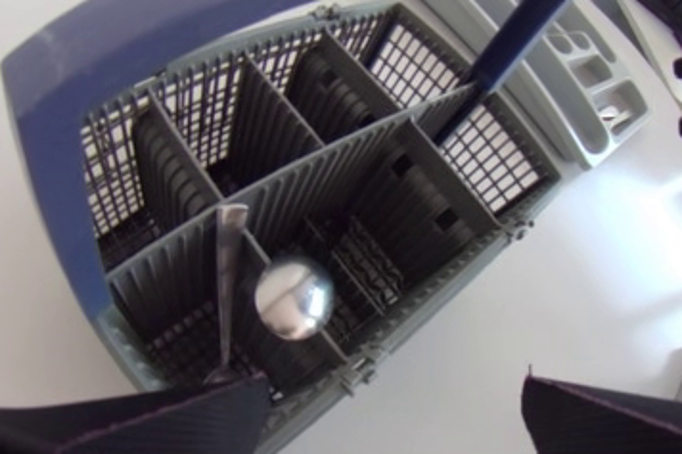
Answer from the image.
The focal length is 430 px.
Input: Estimate the spoon @ (290, 297)'s real width, not how big it looks in the image. Use meters. Answer in JSON.
Output: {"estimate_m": 0.029}
Input: Where along the depth axis is the spoon @ (290, 297), counting from the camera (meters)? Answer in JSON.
Output: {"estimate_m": 0.145}
